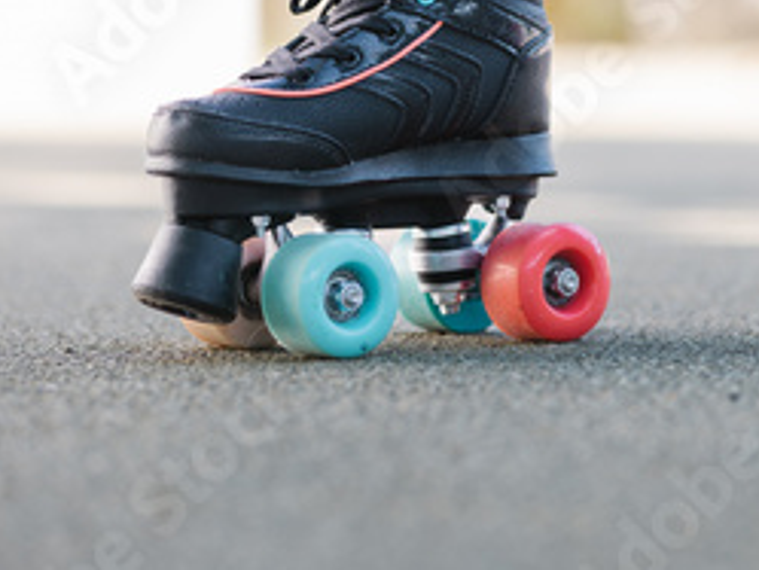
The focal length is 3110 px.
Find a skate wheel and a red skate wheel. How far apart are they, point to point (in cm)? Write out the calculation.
Skate wheel: pixel (330, 294), depth ≈ 140.2 cm
Red skate wheel: pixel (544, 281), depth ≈ 146.2 cm
Gap across the image ≈ 9.4 cm
Depth gap = 146.2 − 140.2 = 6.0 cm
Straight-line distance = √(gap across the image² + depth gap²) = √(9.4² + 6.0²) = 11.2 cm
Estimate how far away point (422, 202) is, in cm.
147.1
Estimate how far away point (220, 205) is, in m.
1.394
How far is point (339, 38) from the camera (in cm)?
145.7
